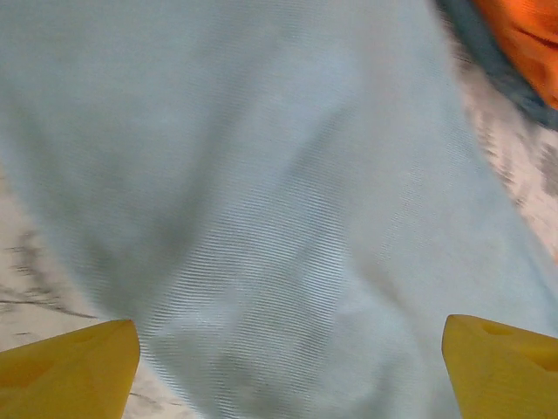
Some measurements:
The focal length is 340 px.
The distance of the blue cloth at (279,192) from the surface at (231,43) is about 77 mm.
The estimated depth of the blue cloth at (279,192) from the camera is 175 mm.
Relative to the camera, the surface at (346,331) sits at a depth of 191 mm.
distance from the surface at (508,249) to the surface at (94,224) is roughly 289 mm
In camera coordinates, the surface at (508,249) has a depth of 268 mm.
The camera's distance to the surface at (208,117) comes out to 159 mm.
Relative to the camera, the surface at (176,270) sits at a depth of 150 mm.
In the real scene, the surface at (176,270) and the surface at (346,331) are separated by 101 mm, point to point.
